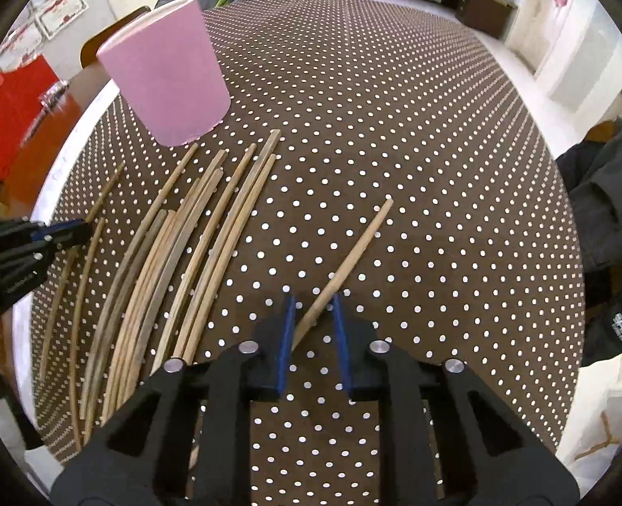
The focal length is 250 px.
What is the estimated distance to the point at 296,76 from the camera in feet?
0.64

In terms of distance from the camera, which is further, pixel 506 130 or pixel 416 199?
pixel 506 130

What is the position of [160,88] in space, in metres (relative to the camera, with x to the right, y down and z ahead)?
(-0.102, -0.108, 0.116)

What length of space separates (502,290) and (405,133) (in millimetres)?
138

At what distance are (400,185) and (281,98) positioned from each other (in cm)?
12.5

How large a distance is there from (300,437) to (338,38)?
38.5 cm

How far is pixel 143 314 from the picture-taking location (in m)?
0.13

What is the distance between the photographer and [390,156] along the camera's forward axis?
161 mm

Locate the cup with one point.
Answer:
(168, 71)

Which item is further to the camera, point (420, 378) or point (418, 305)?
point (418, 305)

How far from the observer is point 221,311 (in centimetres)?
13.4

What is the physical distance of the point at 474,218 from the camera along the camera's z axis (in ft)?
0.48

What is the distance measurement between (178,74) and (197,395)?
17.8 centimetres

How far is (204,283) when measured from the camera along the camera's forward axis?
0.444 ft

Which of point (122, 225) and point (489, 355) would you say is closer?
point (489, 355)

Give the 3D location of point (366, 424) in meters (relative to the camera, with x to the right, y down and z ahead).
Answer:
(0.031, 0.097, 0.112)

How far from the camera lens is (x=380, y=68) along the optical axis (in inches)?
7.71

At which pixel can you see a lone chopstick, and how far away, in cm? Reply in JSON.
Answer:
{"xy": [360, 248], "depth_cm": 14.2}

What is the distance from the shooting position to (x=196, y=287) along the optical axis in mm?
135
